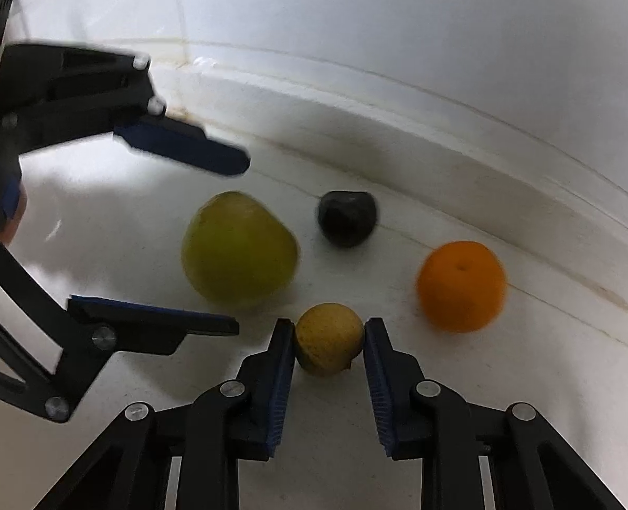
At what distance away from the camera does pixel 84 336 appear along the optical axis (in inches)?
2.92

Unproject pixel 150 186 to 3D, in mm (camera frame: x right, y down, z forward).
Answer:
(-107, -43, 187)

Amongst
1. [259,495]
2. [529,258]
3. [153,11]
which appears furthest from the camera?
[153,11]

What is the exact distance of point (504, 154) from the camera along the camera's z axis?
0.135 metres

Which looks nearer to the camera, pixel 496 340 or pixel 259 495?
pixel 259 495

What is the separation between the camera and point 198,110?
0.721 feet

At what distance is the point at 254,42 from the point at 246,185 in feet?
0.303

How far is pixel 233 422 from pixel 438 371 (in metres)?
0.093

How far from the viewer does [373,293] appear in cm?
14.7

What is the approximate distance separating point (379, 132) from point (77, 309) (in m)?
0.156

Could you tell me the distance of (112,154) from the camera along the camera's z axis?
209 mm

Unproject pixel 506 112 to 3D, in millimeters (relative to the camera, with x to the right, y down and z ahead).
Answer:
(92, -68, 124)

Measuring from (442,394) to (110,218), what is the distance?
0.198 meters

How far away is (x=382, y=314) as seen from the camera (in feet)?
0.461

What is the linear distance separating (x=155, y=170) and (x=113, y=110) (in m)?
0.108

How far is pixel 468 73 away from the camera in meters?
0.121

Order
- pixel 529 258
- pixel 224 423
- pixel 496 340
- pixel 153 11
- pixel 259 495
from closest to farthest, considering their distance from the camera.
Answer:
pixel 224 423 < pixel 259 495 < pixel 496 340 < pixel 529 258 < pixel 153 11

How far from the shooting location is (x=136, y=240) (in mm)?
164

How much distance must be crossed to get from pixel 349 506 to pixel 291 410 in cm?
4.6

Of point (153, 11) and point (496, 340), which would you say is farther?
point (153, 11)

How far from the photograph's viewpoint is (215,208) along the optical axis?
11.6cm

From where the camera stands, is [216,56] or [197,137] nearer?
[197,137]

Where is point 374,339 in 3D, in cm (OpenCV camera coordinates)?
(1.9, 2.7, 9.8)
